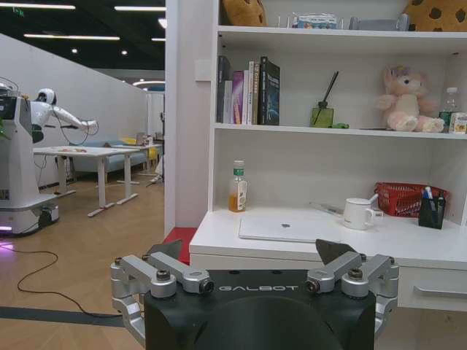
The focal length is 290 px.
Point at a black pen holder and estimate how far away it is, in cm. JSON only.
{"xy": [430, 216], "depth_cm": 103.6}
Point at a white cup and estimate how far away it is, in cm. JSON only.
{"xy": [360, 216], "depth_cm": 97.7}
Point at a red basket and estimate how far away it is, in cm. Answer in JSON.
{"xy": [399, 200], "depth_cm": 114.6}
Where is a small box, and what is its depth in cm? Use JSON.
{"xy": [456, 120], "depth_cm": 106.6}
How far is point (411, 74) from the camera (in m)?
1.153
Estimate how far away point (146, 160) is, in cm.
680.9
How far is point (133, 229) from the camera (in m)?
3.035
